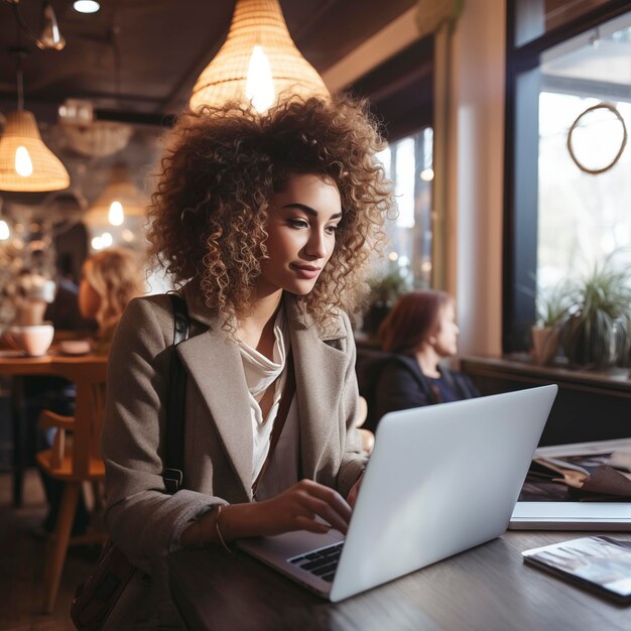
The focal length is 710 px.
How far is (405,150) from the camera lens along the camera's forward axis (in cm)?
486

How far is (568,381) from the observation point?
9.45 ft

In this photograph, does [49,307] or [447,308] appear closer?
[447,308]

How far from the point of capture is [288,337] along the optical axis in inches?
55.2

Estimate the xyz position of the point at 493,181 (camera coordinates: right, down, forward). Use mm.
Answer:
(932, -699, 3703)

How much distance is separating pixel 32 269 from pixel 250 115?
8.09 metres

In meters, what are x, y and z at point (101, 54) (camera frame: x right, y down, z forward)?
(-1.67, -2.03, 5.51)

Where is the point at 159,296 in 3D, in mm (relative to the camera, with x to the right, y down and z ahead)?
(-278, -33, 1264)

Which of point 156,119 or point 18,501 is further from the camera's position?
point 156,119

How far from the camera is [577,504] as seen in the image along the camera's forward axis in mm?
1229

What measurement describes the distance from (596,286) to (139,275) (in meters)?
2.25

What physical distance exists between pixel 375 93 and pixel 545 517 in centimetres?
398

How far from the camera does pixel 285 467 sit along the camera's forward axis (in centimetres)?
134

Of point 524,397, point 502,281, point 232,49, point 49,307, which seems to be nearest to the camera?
point 524,397

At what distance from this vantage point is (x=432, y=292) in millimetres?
3146

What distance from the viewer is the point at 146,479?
1.14 meters

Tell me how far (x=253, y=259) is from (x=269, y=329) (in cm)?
18

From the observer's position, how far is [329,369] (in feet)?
4.49

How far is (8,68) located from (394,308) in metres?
4.27

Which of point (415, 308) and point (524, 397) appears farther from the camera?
point (415, 308)

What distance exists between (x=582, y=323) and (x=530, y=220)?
30.9 inches

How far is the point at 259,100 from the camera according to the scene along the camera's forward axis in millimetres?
2021

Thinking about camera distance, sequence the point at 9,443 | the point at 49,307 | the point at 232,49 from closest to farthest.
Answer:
1. the point at 232,49
2. the point at 9,443
3. the point at 49,307
